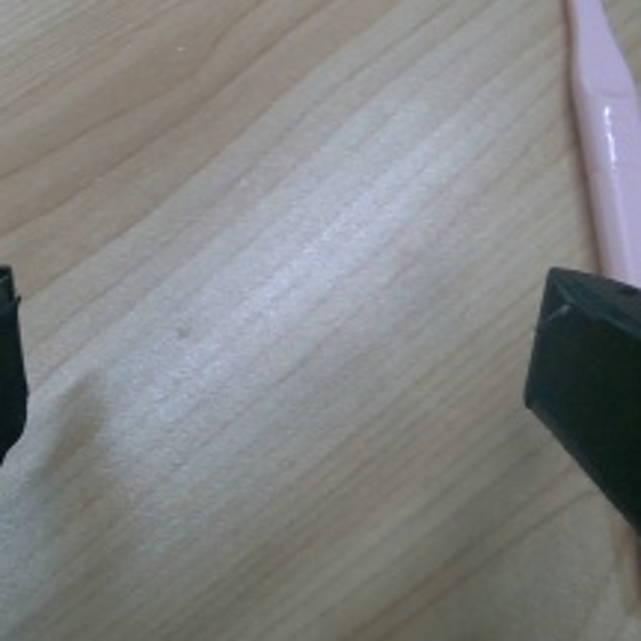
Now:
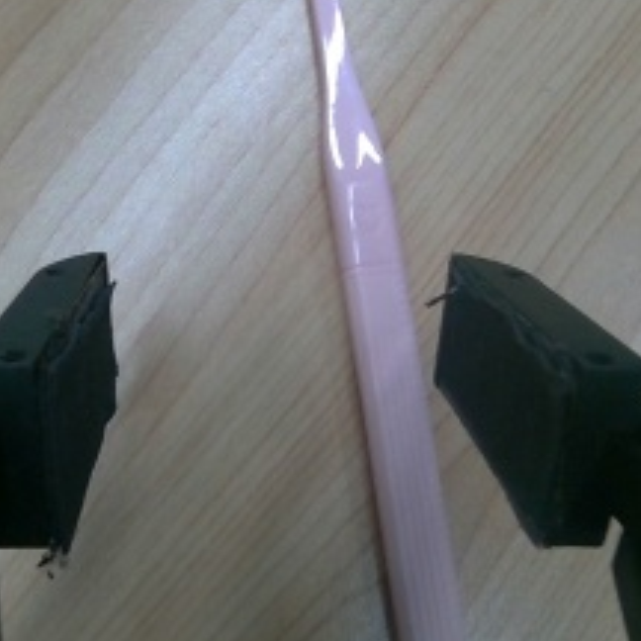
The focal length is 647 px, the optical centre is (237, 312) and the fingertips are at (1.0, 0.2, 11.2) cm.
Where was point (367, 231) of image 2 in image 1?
[621, 137]
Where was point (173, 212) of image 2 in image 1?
[422, 111]
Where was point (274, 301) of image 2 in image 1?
[515, 196]
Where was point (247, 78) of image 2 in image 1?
[501, 21]
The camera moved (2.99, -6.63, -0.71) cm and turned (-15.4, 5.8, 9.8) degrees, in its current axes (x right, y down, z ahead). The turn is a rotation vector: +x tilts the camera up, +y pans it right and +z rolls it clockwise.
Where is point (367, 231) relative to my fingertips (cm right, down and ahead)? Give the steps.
In image 1: (621, 137)
Lens distortion: small
Without the rotation = (621, 137) rotated by (15.4, -5.8, -9.8) degrees = (528, -119)
Disparity in y = -119 - 231 = -350 px
Pixels from centre = -119 - 312 = -431 px
Depth = (focal length · move down - pixels from centre · move ahead) / disparity = (647 · (-6.63) - (-431) · (-0.71)) / (-350) = (-4289.61 - 306.01) / (-350) = -4595.62 / (-350) = 13.1 cm
Right of the camera = (x - centre x) · depth / focal length = (367 - 237) · 13.1 / 647 = 2.6 cm
Down from the camera = (y - centre y) · depth / focal length = (231 - 312) · 13.1 / 647 = -1.6 cm
Offset = (right, down, depth) - fingertips = (2.6, -1.6, 13.1) - (1.0, 0.2, 11.2) = (1.6, -1.8, 1.9) cm
Between the fingers? no
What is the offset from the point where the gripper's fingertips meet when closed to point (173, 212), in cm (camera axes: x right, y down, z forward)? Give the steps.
In image 1: (422, 111)
Lens distortion: small
Without the rotation = (422, 111) rotated by (15.4, -5.8, -9.8) degrees = (317, -123)
Disparity in y = -123 - 212 = -335 px
Pixels from centre = -123 - 312 = -435 px
Depth = (focal length · move down - pixels from centre · move ahead) / disparity = (647 · (-6.63) - (-435) · (-0.71)) / (-335) = (-4289.61 - 308.85) / (-335) = -4598.46 / (-335) = 13.7 cm
Right of the camera = (x - centre x) · depth / focal length = (173 - 237) · 13.7 / 647 = -1.4 cm
Down from the camera = (y - centre y) · depth / focal length = (212 - 312) · 13.7 / 647 = -2.1 cm
Offset = (right, down, depth) - fingertips = (-1.4, -2.1, 13.7) - (1.0, 0.2, 11.2) = (-2.4, -2.3, 2.5) cm
Between the fingers? no
